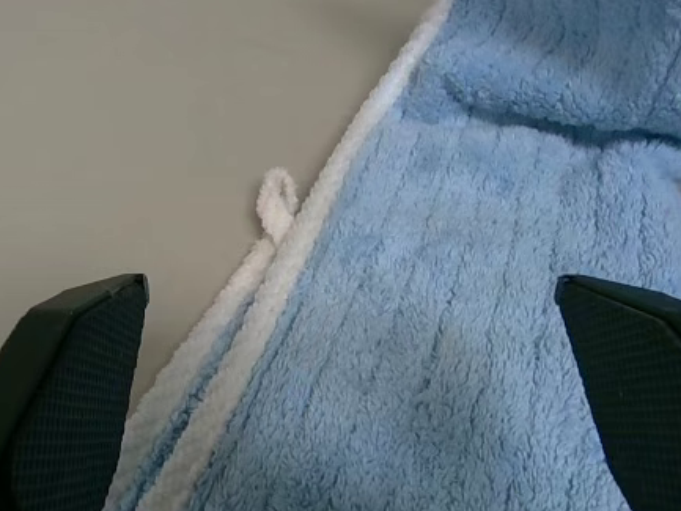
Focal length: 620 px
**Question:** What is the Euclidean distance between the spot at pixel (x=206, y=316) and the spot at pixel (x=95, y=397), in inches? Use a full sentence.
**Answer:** The direct distance between the spot at pixel (x=206, y=316) and the spot at pixel (x=95, y=397) works out to 2.9 in.

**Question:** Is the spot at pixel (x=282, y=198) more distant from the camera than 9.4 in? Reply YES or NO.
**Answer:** NO

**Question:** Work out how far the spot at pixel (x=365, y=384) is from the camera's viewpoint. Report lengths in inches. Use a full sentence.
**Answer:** The spot at pixel (x=365, y=384) is at a depth of 5.3 in.

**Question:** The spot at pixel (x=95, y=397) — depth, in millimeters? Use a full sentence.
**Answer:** Measured from the camera, the spot at pixel (x=95, y=397) is 77 mm away.

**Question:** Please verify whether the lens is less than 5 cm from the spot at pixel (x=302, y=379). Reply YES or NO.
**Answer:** NO

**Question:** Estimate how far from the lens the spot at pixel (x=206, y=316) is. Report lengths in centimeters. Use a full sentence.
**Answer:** The spot at pixel (x=206, y=316) appears at a camera distance of 15.1 cm.

